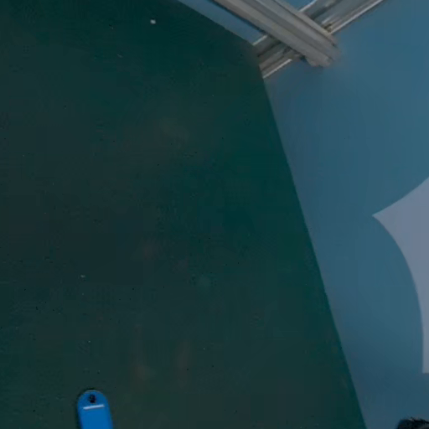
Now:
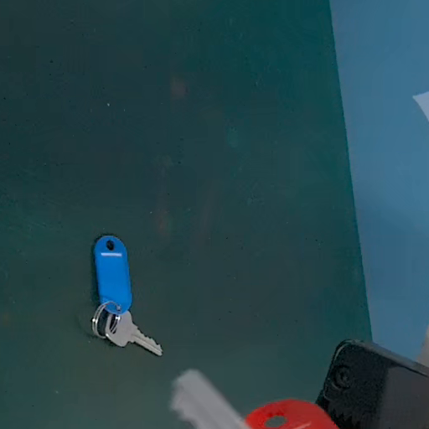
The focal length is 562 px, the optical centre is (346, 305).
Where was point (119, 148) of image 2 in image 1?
[95, 311]
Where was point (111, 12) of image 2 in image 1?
[80, 199]
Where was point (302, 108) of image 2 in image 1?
[270, 244]
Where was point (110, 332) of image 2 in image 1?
out of view
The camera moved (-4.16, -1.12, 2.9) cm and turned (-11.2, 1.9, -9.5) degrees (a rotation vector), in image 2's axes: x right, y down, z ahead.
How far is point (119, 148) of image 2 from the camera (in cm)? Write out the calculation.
Match in image 1: (95, 311)
Lens distortion: small, but non-square pixels can throw off triangulation
Depth by eye ≈ 38.1 cm
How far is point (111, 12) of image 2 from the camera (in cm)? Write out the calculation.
Match in image 1: (80, 199)
Lens distortion: small, but non-square pixels can throw off triangulation
Depth by eye ≈ 38.1 cm
